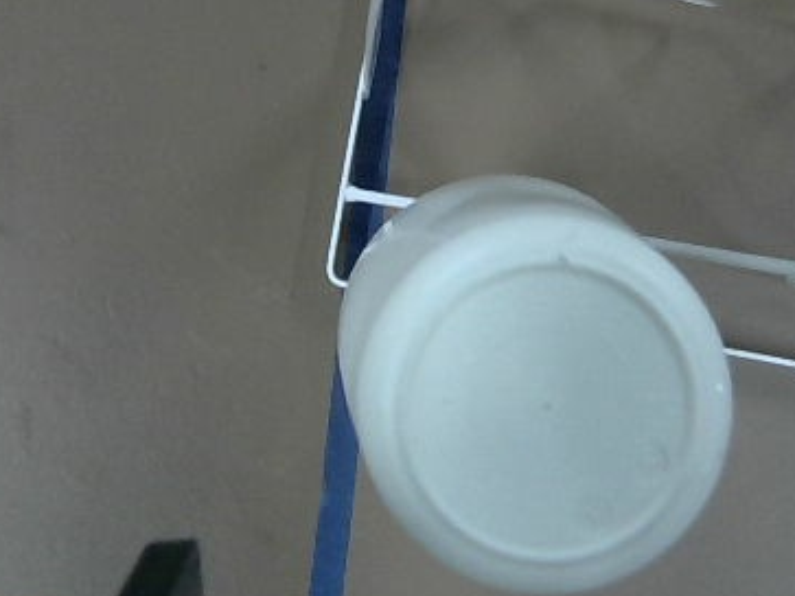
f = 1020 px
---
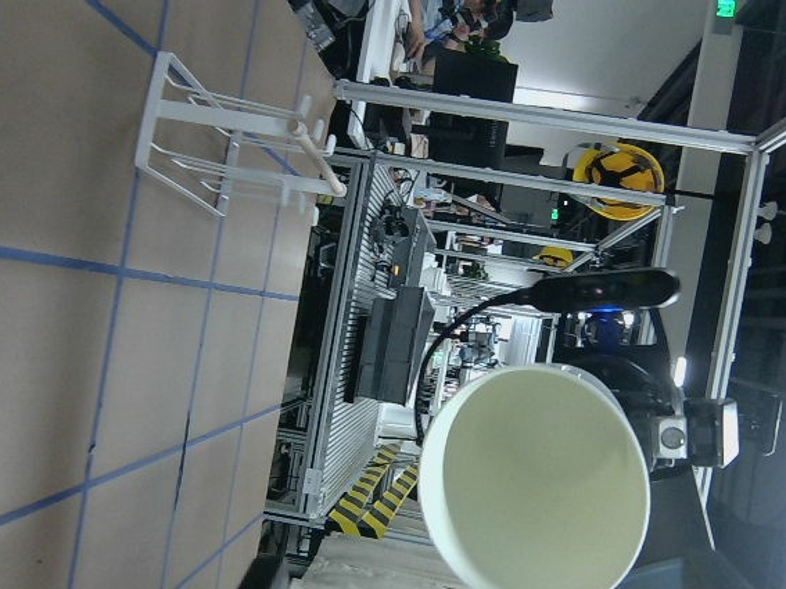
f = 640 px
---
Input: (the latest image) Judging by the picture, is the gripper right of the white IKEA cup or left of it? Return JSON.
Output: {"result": "left"}
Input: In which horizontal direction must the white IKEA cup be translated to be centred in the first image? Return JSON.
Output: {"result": "left"}
